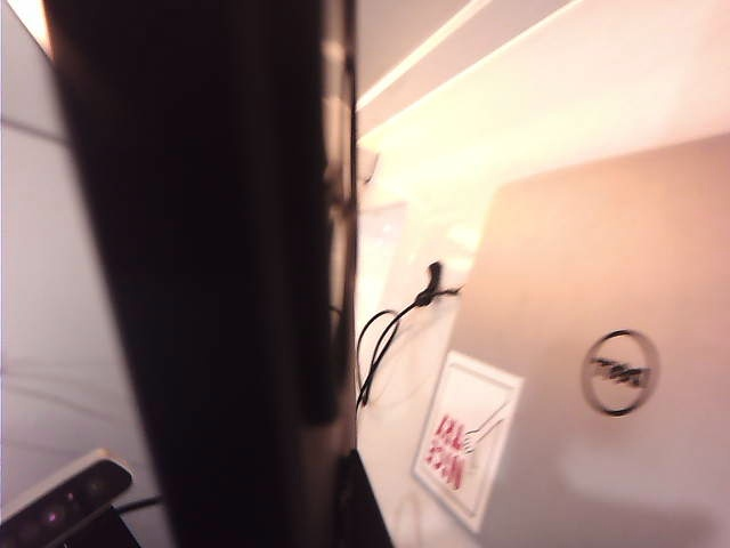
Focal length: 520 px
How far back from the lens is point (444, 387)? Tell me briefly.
Point (444, 387) lies at roughly 38.1 centimeters from the camera.
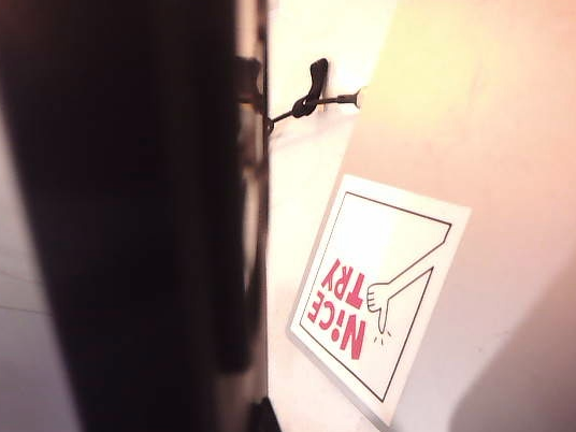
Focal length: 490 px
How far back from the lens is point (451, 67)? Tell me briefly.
Point (451, 67) lies at roughly 21.5 centimeters from the camera.
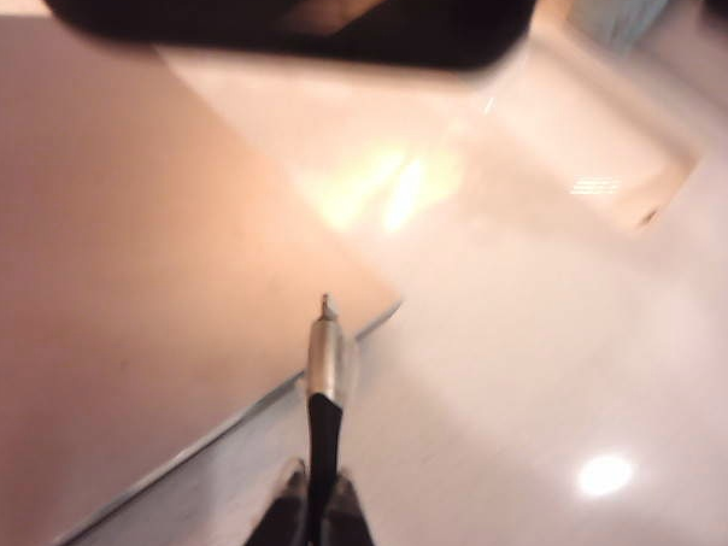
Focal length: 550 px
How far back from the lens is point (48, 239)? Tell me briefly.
Point (48, 239) lies at roughly 19.1 centimeters from the camera.
